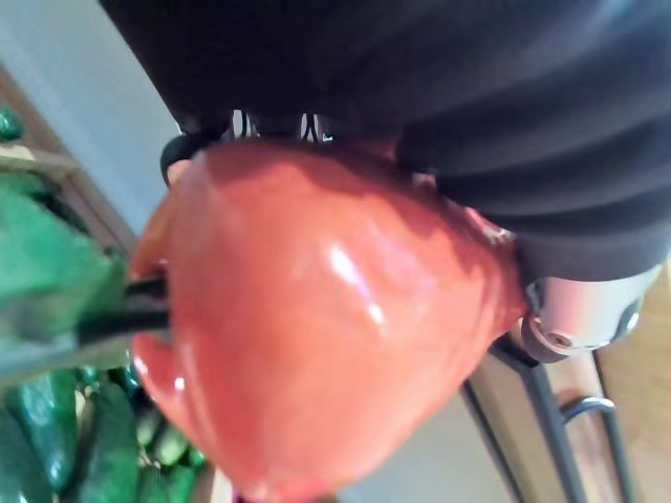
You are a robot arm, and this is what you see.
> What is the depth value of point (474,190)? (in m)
It's about 0.070 m away.
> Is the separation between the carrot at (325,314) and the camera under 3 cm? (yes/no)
No.
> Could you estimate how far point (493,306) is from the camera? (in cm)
Point (493,306) sits about 8.8 cm away.
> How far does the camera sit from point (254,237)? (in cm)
6.5 cm.
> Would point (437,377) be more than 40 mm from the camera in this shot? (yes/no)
Yes.
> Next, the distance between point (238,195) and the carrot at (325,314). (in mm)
Close to 31 mm.
